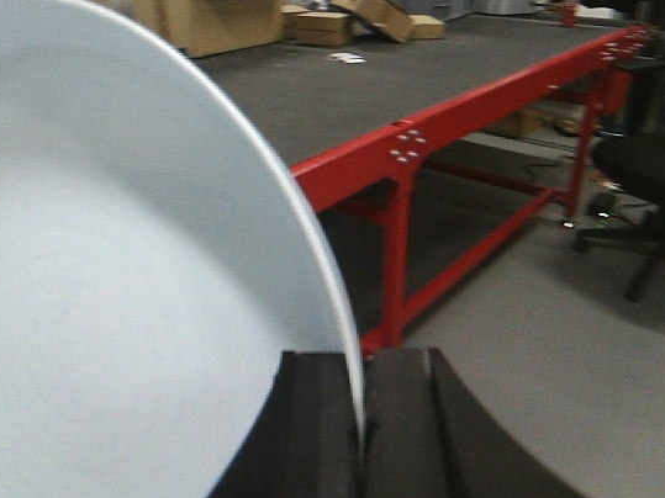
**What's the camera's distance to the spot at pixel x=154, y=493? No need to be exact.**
roughly 160 mm

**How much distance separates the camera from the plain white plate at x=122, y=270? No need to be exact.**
roughly 164 mm

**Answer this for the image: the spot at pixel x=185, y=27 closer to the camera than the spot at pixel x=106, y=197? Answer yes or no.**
no

